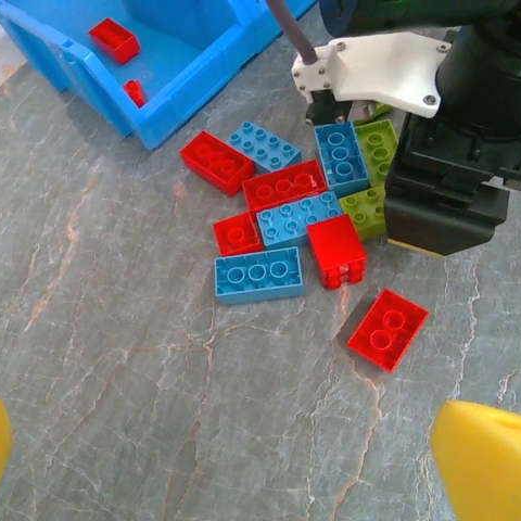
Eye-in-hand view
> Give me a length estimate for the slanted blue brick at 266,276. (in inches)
Roughly 2.5 inches
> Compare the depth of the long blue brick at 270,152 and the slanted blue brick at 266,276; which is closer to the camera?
The slanted blue brick
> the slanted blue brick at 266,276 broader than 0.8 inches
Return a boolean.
True
